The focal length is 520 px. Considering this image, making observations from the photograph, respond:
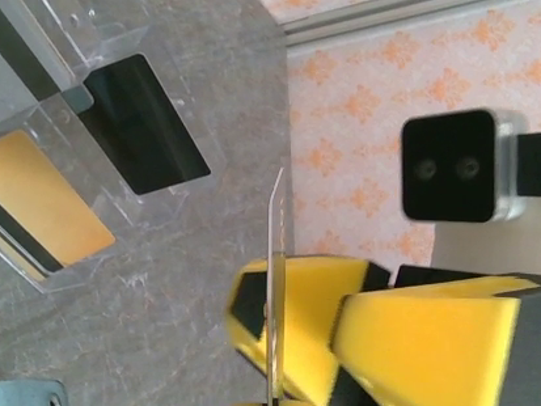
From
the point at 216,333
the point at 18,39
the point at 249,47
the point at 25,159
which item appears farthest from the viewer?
the point at 249,47

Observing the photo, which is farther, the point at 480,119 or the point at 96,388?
the point at 96,388

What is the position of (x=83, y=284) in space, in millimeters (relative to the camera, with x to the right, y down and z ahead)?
(-126, 55, 341)

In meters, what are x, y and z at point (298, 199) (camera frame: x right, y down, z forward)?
(0.041, -0.004, 0.786)

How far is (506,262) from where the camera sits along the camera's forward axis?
0.181m

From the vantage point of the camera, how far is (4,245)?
281 millimetres

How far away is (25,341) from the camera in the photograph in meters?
0.292

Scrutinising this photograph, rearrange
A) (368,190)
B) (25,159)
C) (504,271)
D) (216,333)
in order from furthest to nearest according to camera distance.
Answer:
(368,190), (216,333), (25,159), (504,271)

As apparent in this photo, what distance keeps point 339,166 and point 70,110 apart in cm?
54.8

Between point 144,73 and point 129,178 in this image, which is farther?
point 129,178

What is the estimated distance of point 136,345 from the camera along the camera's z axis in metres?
0.385

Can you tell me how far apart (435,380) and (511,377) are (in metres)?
0.019

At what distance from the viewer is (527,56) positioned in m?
0.696

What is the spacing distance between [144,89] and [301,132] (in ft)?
1.783

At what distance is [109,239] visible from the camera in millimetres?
296

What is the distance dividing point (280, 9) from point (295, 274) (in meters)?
0.688

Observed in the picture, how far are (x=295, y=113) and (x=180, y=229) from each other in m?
0.410

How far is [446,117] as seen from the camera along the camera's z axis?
0.192 m

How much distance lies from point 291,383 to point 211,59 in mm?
442

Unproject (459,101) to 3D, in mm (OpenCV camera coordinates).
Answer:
(259, -139, 721)

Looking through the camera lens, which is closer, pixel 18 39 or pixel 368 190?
pixel 18 39

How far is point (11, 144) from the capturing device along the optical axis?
0.818ft

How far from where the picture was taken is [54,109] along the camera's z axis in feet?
0.846
